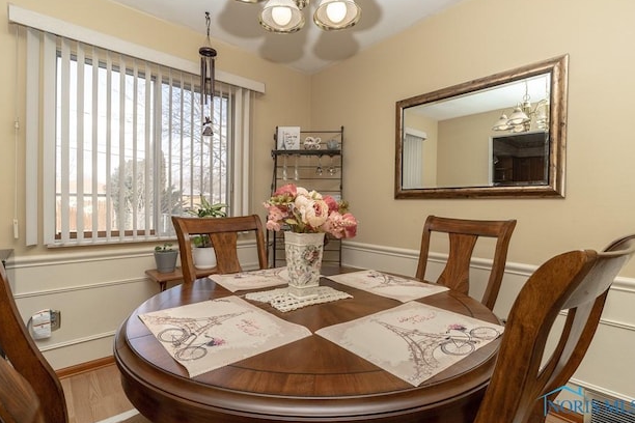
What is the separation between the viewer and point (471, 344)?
80cm

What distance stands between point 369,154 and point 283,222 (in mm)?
1731

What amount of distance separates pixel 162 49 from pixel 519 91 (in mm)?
2414

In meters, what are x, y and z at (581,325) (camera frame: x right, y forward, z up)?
(0.48, 0.58, -0.21)

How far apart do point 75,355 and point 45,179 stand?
3.69 feet

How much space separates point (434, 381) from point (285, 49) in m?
2.83

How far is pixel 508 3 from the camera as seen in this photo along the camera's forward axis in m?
1.89

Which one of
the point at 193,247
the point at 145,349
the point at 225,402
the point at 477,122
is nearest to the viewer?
the point at 225,402

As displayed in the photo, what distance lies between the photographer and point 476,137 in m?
2.02

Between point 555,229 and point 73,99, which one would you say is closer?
point 555,229

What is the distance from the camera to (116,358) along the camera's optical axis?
767 mm

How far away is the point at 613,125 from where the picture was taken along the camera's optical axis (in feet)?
5.00

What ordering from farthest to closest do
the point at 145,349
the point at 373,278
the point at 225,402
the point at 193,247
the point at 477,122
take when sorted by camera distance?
1. the point at 193,247
2. the point at 477,122
3. the point at 373,278
4. the point at 145,349
5. the point at 225,402

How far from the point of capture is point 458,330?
895mm

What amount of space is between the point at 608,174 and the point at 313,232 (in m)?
1.49

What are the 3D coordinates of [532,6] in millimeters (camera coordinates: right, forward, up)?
(1201, 1790, 1143)

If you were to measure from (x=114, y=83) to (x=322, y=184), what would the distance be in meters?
1.81

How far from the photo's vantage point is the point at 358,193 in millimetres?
2839

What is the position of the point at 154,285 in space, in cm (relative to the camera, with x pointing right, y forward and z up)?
(-122, 242, -55)

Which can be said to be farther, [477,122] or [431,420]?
[477,122]

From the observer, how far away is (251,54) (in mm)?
2873

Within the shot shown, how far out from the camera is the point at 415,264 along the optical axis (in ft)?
7.71

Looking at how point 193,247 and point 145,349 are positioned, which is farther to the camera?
point 193,247
